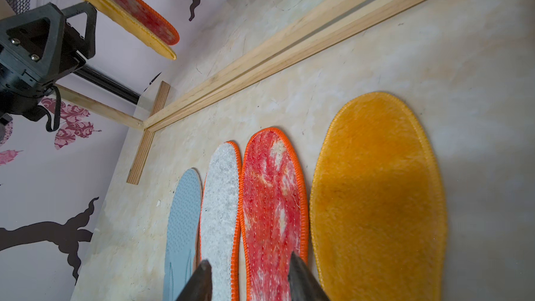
gripper tip distance to the felt insole @ (221, 200) (cm) = 15
